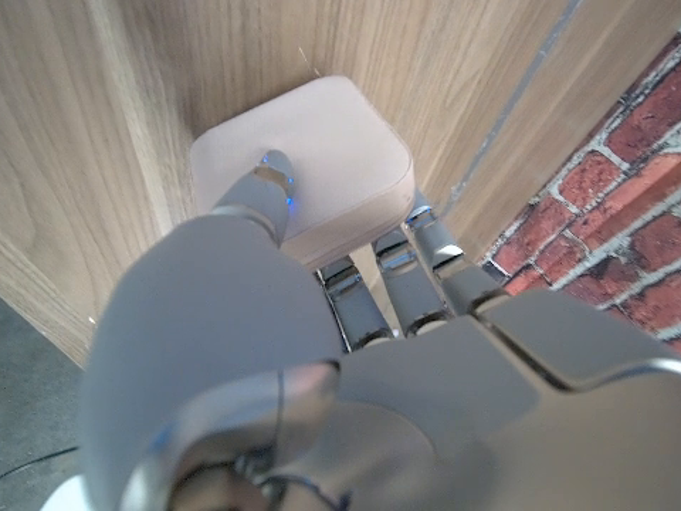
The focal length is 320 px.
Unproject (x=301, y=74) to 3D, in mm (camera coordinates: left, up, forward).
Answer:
(25, 105, 202)

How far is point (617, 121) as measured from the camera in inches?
19.16

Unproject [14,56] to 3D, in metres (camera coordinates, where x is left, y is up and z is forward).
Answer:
(0.136, 0.076, 0.132)

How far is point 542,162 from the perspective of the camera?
20.18 inches

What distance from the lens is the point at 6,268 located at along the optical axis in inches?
7.73

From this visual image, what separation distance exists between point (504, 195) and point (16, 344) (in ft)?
4.082

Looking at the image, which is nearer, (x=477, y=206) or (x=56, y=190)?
(x=56, y=190)

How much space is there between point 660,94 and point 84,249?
0.680 meters

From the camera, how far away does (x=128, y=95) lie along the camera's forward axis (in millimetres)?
162

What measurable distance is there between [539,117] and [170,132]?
16.45 inches

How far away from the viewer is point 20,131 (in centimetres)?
15.0

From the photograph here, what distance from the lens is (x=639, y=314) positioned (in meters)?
0.523

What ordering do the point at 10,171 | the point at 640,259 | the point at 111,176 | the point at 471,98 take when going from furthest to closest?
the point at 640,259
the point at 471,98
the point at 111,176
the point at 10,171

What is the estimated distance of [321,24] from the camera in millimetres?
187

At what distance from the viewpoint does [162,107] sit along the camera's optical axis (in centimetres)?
17.4

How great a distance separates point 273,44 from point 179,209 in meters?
0.121

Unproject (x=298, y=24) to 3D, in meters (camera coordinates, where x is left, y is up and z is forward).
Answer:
(0.024, 0.119, 0.180)

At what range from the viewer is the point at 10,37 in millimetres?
128

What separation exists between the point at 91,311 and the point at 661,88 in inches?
28.01

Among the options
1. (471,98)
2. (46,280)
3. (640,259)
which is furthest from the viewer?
(640,259)

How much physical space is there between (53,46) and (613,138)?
65.4 cm

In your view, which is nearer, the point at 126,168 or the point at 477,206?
the point at 126,168

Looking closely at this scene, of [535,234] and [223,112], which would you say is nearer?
[223,112]
